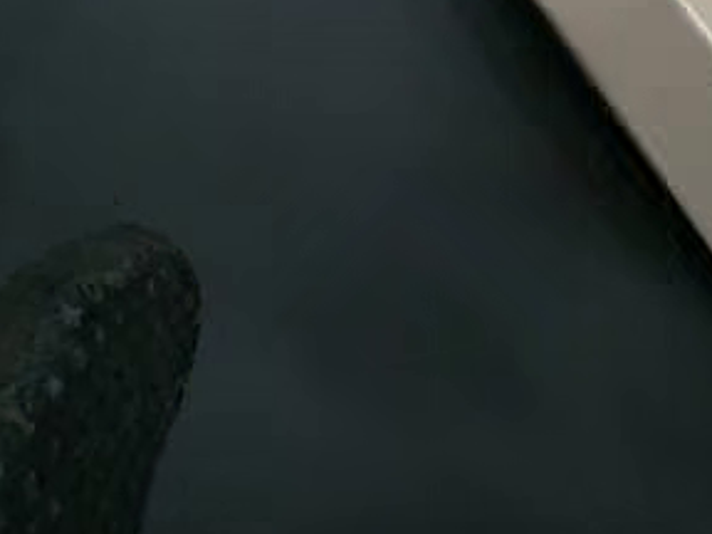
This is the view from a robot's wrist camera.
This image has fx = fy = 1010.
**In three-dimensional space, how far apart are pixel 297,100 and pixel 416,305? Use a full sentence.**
As the crow flies, pixel 297,100 to pixel 416,305 is 5.9 centimeters.

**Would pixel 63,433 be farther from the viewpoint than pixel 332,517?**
nope

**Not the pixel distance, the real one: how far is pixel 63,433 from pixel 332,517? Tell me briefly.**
Straight-line distance, pixel 63,433 to pixel 332,517: 10.1 centimeters.

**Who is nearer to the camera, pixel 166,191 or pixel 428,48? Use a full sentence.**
Of the two, pixel 166,191 and pixel 428,48, the one nearest the camera is pixel 166,191.

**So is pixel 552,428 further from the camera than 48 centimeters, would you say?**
nope

